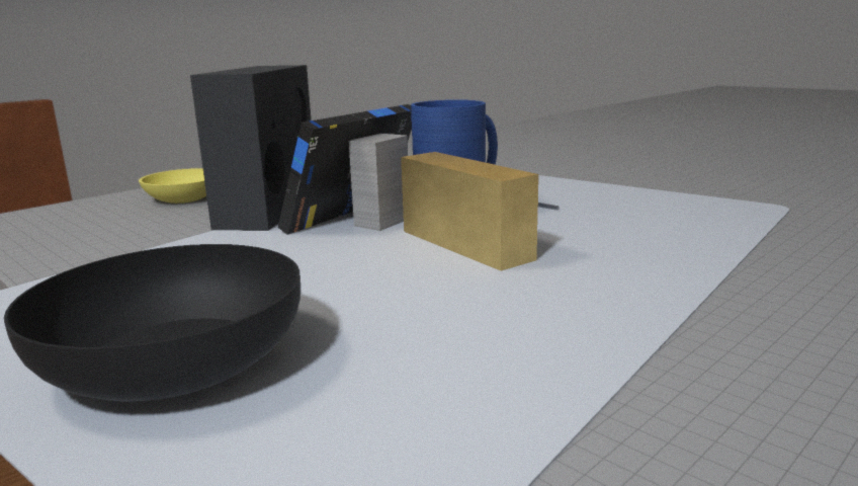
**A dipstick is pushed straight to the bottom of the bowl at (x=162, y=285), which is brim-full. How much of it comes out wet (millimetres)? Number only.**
41

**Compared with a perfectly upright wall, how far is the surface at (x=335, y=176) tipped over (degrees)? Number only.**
23

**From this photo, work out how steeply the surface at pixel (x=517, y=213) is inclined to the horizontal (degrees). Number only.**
90

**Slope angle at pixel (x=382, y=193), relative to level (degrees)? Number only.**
90

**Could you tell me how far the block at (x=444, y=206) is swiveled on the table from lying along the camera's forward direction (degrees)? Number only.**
35

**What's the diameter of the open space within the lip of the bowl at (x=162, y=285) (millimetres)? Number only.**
145

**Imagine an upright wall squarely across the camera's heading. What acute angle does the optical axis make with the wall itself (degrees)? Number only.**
72

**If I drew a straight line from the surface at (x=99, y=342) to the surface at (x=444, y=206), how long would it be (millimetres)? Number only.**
273

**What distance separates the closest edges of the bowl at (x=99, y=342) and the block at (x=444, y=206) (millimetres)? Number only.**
165

